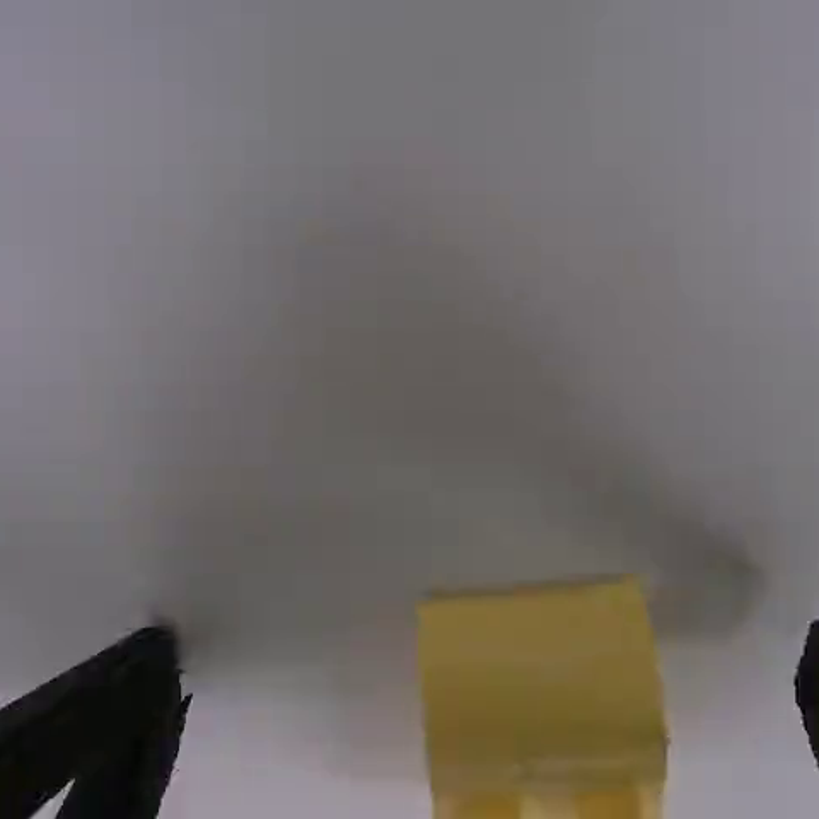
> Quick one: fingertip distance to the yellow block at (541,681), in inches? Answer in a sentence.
From the end effector fingertips to the yellow block at (541,681) it is 0.3 in.
